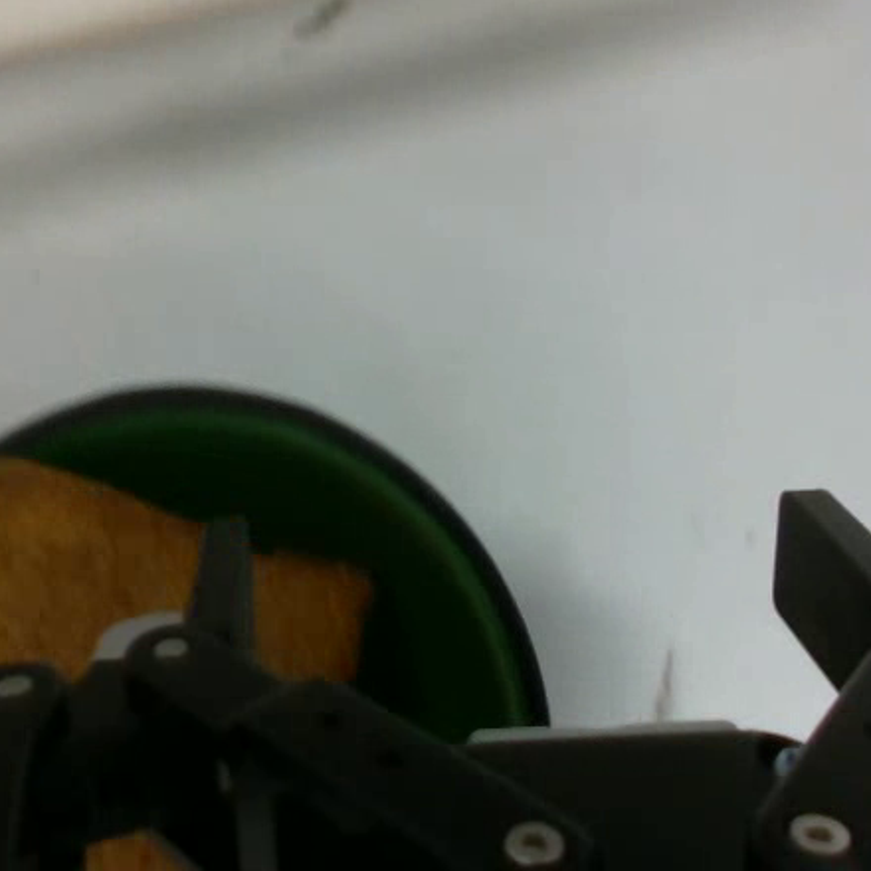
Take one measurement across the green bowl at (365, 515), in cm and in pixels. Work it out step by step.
Real size ≈ 11.6 cm
Edges: (94, 400), (539, 670)
Size in pixels = sqrt((539 - 94)^2 + (670 - 400)^2) = 521 px
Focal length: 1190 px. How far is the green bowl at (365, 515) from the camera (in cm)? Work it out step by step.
Depth = focal length * real size / size in pixels = 1190 * 11.6 / 521 = 26.5 cm
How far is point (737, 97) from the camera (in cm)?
30.6
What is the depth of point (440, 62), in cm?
30.9
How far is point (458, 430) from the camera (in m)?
0.307
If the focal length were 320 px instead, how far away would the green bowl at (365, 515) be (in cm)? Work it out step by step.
Depth = focal length * real size / size in pixels = 320 * 11.6 / 521 = 7.1 cm
